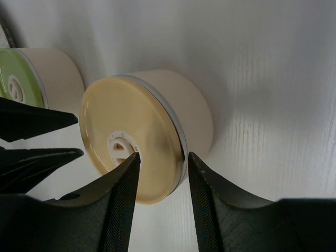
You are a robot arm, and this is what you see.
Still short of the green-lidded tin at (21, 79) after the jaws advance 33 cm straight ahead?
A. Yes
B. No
B

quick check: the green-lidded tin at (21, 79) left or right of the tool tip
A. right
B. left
B

